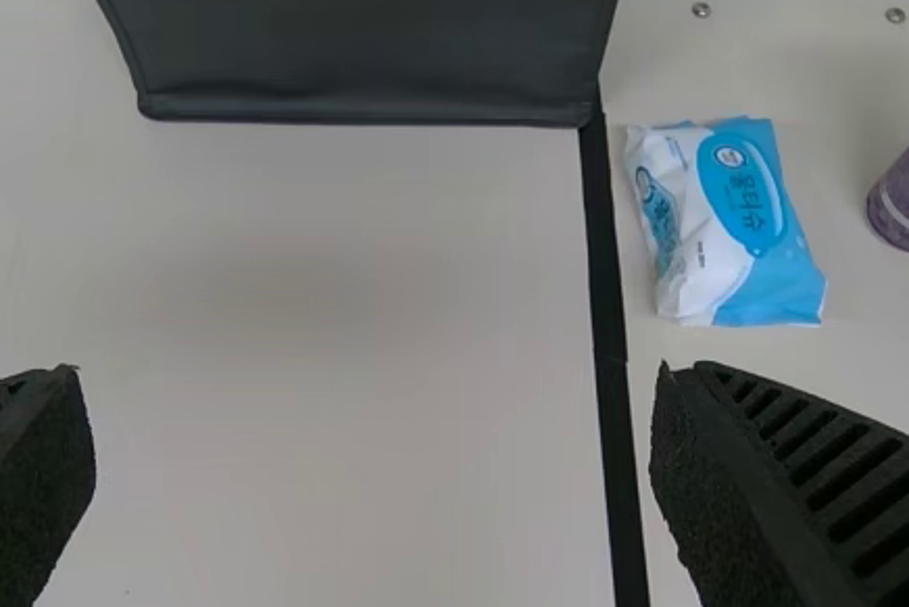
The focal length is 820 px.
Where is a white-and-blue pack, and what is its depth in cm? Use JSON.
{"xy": [724, 232], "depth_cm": 44.2}
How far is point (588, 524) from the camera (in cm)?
42.9
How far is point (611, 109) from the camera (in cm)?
55.0
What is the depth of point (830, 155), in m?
0.535
